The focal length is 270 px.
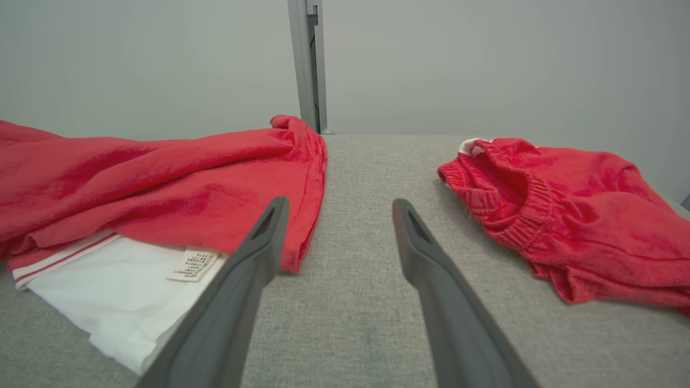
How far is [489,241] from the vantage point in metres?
0.192

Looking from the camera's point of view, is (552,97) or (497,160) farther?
(552,97)

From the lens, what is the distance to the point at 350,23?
0.525 metres

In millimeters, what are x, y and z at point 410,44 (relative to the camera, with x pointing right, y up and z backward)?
(134, 300, -538)

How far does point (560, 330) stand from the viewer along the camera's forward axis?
0.142m

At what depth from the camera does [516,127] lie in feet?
2.021

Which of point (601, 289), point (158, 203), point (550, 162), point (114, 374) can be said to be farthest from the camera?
point (550, 162)

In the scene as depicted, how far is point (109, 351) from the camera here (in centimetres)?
13.2

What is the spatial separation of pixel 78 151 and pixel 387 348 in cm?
27.8

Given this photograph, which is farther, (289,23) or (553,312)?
(289,23)

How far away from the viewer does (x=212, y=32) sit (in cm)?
55.0

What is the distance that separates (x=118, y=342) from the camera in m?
0.134

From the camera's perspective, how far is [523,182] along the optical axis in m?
0.184

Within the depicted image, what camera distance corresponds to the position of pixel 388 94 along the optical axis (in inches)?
23.70

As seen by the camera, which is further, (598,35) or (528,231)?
(598,35)

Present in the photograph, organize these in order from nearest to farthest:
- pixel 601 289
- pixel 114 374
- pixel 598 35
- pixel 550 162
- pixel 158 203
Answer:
pixel 114 374, pixel 601 289, pixel 158 203, pixel 550 162, pixel 598 35

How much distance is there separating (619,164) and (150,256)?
1.231 ft

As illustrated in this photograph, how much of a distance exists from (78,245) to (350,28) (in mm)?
545

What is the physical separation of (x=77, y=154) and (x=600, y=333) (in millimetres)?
382

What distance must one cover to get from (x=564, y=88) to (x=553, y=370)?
0.643 meters

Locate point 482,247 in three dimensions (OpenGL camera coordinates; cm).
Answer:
(9.8, -4.0, -18.8)

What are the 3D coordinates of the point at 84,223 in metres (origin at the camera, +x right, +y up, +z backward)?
(-0.181, -0.023, -0.177)

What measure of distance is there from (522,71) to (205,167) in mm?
629
